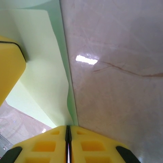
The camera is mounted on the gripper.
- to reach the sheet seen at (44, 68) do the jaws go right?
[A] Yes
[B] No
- [B] No
